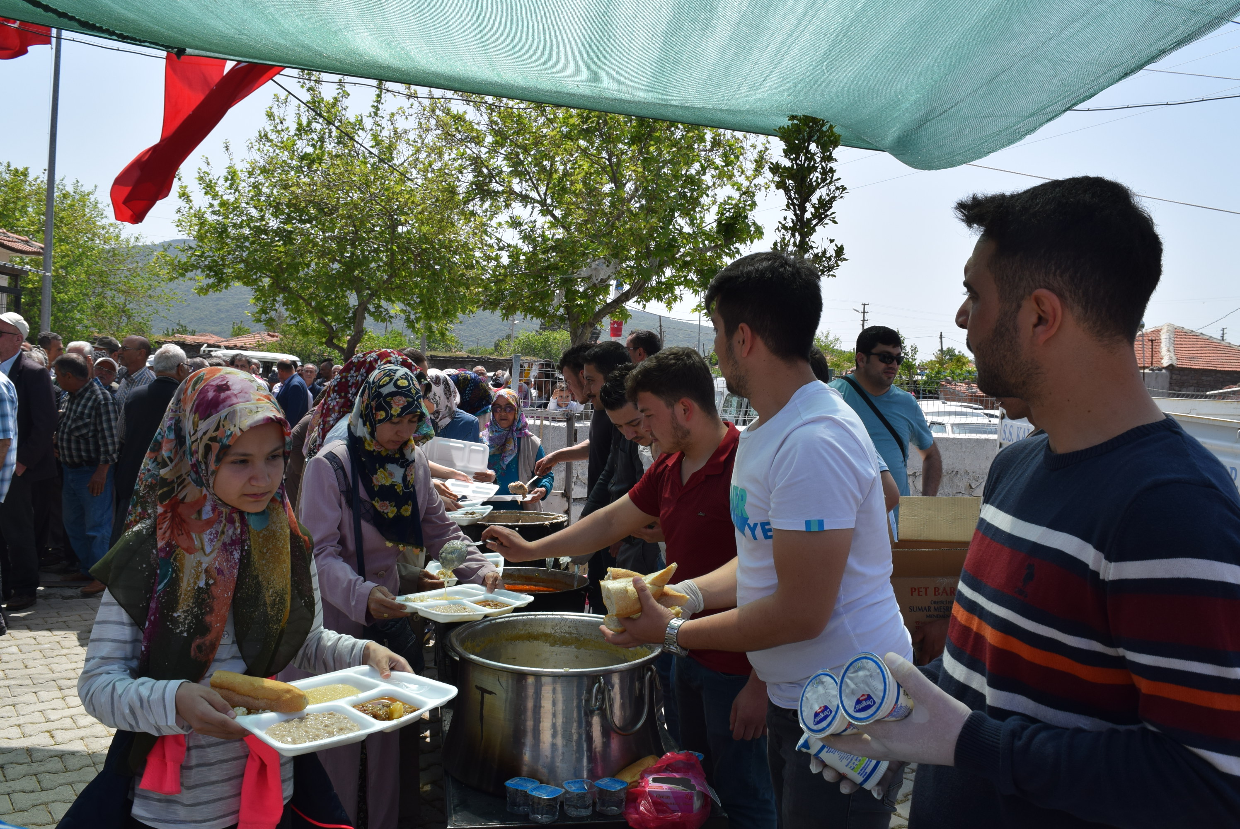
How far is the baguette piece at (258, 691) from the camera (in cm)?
189.3
